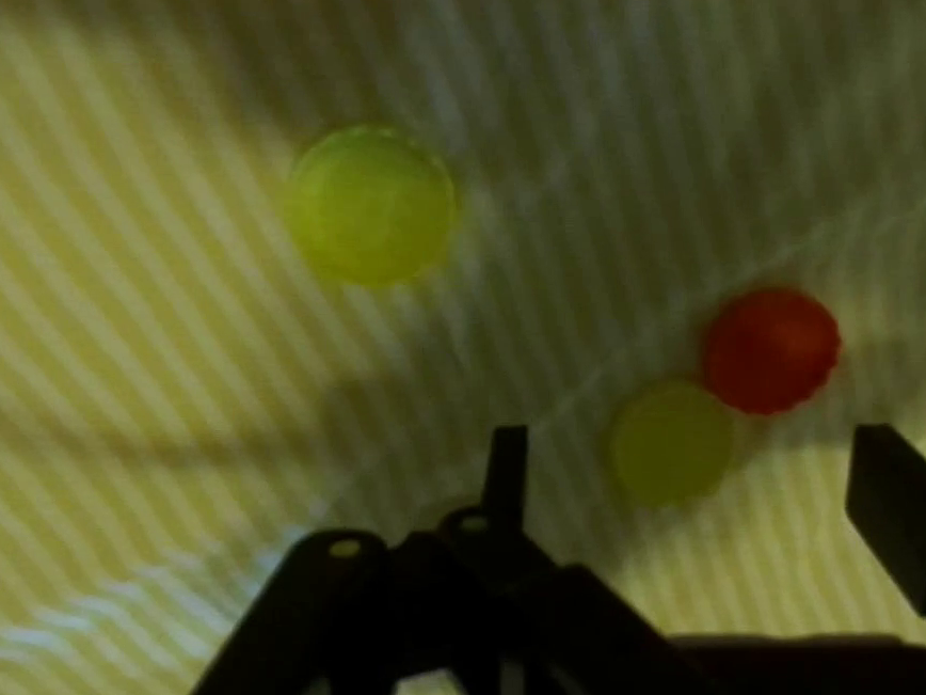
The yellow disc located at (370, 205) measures 32 millimetres across.
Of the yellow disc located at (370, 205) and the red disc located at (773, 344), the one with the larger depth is the red disc.
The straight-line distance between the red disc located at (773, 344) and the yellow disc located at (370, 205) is 93 millimetres.
